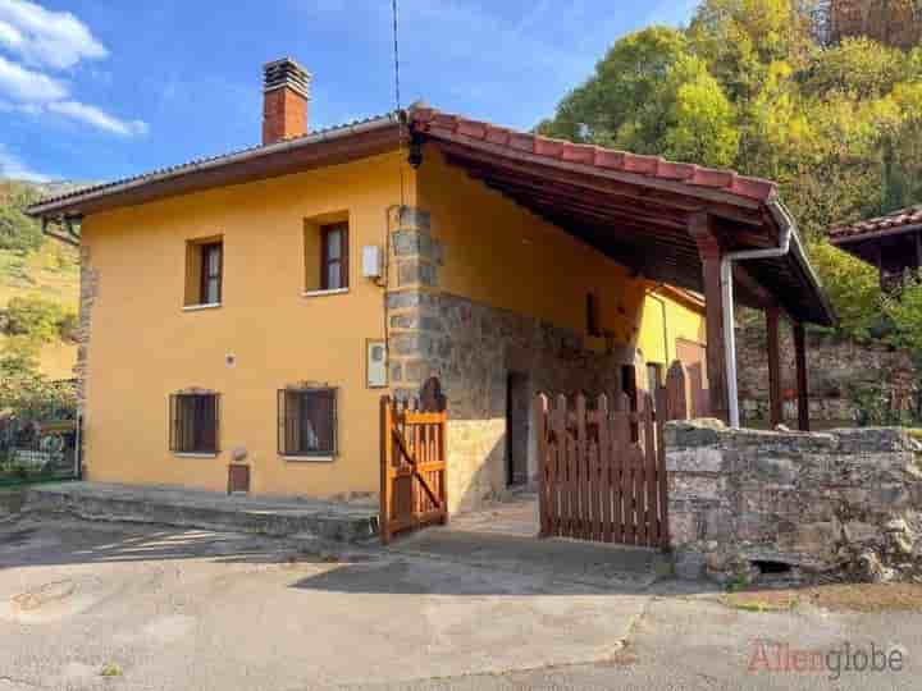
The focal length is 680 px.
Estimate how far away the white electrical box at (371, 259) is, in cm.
794.9
